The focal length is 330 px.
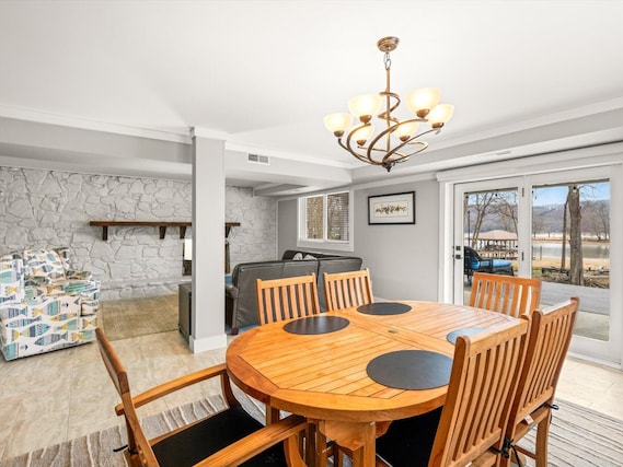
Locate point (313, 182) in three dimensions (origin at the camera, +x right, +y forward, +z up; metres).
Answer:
(0.03, 5.08, 0.80)

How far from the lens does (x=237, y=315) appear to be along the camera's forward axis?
12.6 feet

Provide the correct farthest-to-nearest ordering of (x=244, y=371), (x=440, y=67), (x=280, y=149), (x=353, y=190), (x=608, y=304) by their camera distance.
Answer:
(x=353, y=190), (x=280, y=149), (x=608, y=304), (x=440, y=67), (x=244, y=371)

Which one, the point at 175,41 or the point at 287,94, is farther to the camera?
the point at 287,94

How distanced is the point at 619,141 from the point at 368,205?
3052 mm

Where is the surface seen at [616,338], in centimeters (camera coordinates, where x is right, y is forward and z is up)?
(279, 313, -96)

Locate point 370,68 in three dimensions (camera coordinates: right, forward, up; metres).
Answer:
(0.37, 2.09, 1.05)

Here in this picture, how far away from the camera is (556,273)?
11.7 feet

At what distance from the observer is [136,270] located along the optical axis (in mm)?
5867

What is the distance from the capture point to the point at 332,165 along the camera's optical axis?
4.96 meters

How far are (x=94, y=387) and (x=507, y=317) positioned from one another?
3155 millimetres

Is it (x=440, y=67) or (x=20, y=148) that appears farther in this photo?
(x=20, y=148)

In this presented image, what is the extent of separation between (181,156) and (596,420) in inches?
162

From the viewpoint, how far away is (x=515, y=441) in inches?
55.4

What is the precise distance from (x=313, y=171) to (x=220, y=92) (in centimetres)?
241

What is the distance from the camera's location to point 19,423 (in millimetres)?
2083

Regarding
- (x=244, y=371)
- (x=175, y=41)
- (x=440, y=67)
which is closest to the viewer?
(x=244, y=371)

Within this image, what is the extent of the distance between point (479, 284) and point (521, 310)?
1.22 feet

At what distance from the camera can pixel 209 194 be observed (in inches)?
134

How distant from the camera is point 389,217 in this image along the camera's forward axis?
16.8 ft

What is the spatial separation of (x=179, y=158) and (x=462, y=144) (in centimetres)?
309

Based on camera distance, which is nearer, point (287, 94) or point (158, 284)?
point (287, 94)

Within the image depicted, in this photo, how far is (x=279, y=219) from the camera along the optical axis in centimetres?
766
